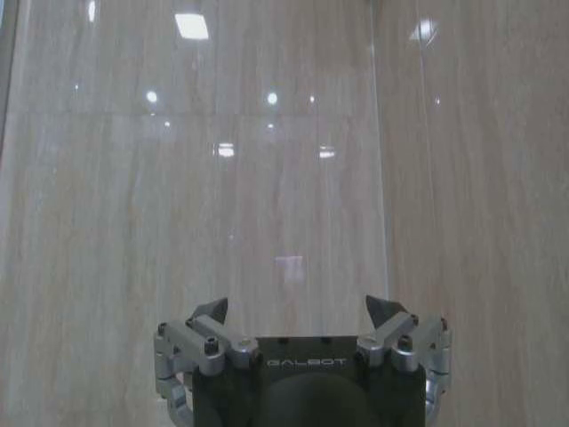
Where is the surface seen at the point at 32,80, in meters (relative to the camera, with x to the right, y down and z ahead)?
(-0.721, -0.292, 0.810)

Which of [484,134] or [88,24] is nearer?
[484,134]

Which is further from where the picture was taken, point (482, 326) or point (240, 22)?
point (240, 22)

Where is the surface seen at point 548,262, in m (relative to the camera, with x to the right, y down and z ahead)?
(0.318, 0.041, 0.345)

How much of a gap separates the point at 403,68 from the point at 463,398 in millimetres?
560

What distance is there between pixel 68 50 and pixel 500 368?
1159mm

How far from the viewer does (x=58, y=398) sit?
707 mm

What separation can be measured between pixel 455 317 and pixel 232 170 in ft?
1.950

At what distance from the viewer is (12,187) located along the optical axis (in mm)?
777

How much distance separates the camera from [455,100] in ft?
1.694

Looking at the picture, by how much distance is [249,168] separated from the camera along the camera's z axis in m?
0.815

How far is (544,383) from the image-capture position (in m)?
0.353

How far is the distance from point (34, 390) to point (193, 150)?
1.956 ft

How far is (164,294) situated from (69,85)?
52.9 centimetres

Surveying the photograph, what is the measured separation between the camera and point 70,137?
797 mm

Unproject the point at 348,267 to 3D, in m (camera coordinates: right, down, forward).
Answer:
(0.170, 0.102, 0.795)

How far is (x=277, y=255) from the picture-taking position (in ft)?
2.585

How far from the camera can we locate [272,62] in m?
0.860

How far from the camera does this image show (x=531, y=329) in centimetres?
37.0

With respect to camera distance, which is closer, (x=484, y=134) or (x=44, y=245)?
(x=484, y=134)

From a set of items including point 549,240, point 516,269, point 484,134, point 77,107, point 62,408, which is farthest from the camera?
point 77,107

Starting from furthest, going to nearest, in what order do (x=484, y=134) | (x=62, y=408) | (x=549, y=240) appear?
(x=62, y=408), (x=484, y=134), (x=549, y=240)

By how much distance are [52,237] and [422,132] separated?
0.949 metres
